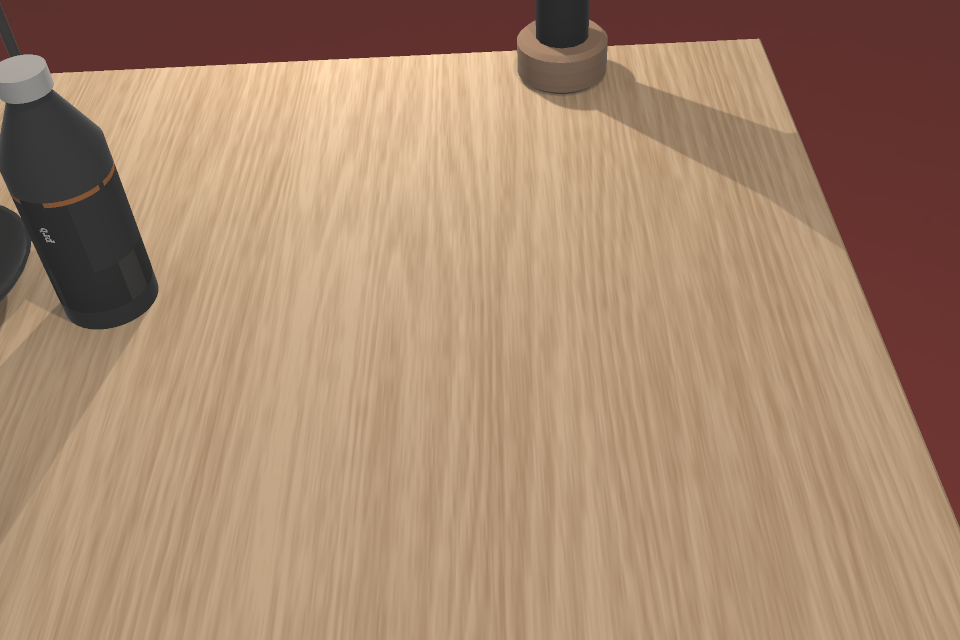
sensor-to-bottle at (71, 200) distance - 0.594 m.
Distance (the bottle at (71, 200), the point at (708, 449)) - 0.391 m.
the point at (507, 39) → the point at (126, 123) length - 1.749 m.
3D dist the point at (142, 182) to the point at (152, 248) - 0.082 m.
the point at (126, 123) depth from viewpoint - 0.835 m.
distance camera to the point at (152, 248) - 0.720 m.
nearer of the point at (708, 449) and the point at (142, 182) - The point at (708, 449).
